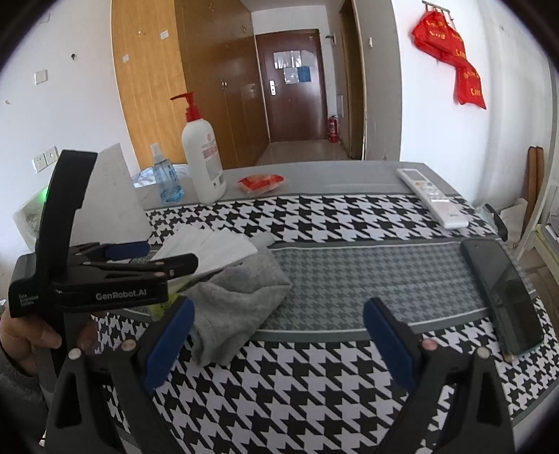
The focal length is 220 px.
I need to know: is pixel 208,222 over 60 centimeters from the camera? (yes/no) no
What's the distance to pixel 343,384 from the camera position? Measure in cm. approximately 12.2 centimeters
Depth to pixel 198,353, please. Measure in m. approximately 0.129 meters
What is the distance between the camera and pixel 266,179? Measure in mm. approximately 360 millimeters
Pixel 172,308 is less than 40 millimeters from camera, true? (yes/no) no
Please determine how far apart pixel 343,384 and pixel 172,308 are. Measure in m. approximately 0.125 meters
